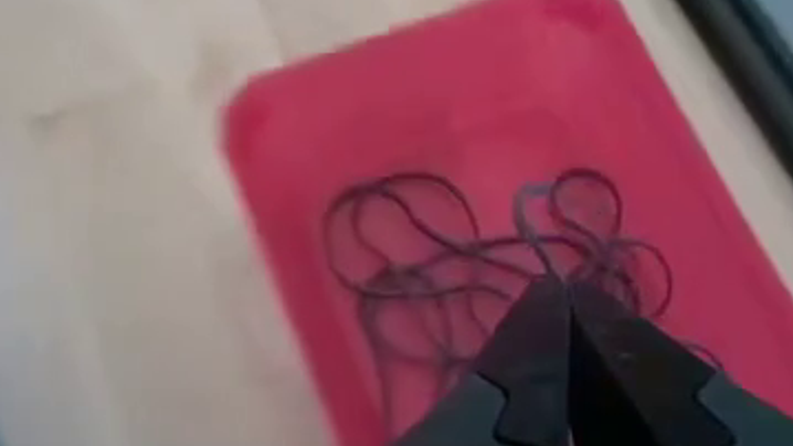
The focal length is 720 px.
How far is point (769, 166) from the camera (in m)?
0.282
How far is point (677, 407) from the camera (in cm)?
6.8
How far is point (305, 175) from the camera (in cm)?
25.5
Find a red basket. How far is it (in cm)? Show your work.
Location: (319, 120)
Edge pixels: (309, 368), (735, 201)
Size in the image = √((735 − 309)² + (368 − 201)²) = 458 px
Real size ≈ 14.5 cm
Depth = focal length × real size / size in the image = 720 × 14.5 / 458 = 22.8 cm
